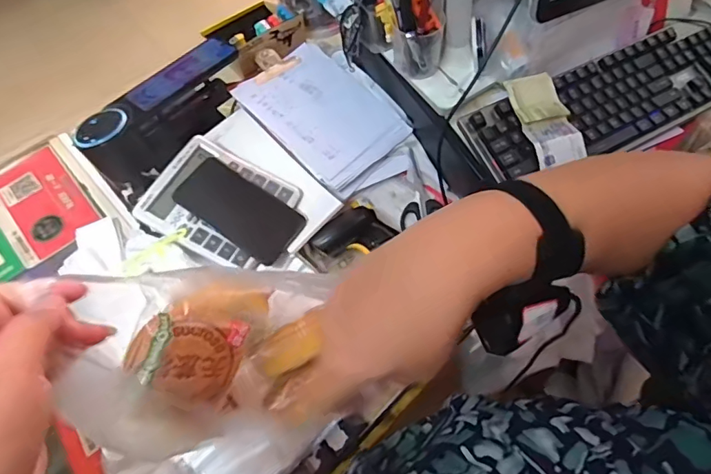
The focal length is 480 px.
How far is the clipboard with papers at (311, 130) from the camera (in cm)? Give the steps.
Edge pixels: (244, 81), (357, 190)
True size parallel to the image plane: about 23.4 cm
Size in the image = sqrt((357 - 244)^2 + (190 - 81)^2) = 157 px
Depth = focal length * true size / size in the image = 480 * 23.4 / 157 = 71.5 cm
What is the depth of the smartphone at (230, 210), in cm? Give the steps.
Edge pixels: (189, 174), (288, 245)
True size parallel to the image plane: about 15.6 cm
Size in the image = sqrt((288 - 189)^2 + (245 - 174)^2) = 122 px
Depth = focal length * true size / size in the image = 480 * 15.6 / 122 = 61.4 cm
